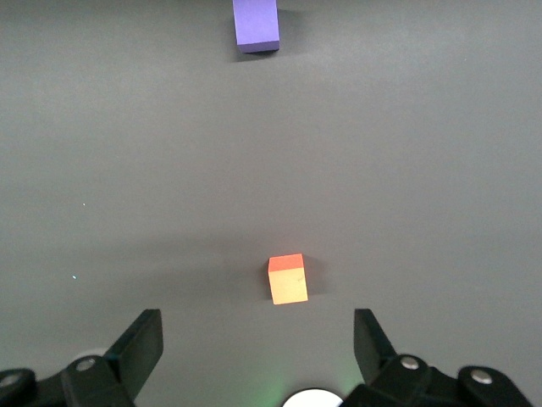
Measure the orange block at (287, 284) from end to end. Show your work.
Physical span ≈ 8.1 cm
Opposite edges: (284, 256), (290, 302)
Span in the image = √((290 - 284)² + (302 - 256)²) = 46 px
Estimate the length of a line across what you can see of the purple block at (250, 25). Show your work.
Physical span ≈ 6.0 cm
Opposite edges: (235, 27), (277, 23)
Span in the image = √((277 - 235)² + (27 - 23)²) = 42 px
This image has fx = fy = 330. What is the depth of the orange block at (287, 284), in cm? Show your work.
Depth = focal length × physical span / span in the image = 330 × 8.1 / 46 = 58.1 cm
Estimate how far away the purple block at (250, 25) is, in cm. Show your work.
Depth = focal length × physical span / span in the image = 330 × 6.0 / 42 = 47.1 cm
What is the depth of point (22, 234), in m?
0.610
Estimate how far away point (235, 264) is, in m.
0.613
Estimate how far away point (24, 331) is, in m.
0.661
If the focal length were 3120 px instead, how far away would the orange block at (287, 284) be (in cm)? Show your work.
Depth = focal length × physical span / span in the image = 3120 × 8.1 / 46 = 549.4 cm
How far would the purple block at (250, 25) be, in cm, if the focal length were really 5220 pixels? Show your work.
Depth = focal length × physical span / span in the image = 5220 × 6.0 / 42 = 745.7 cm
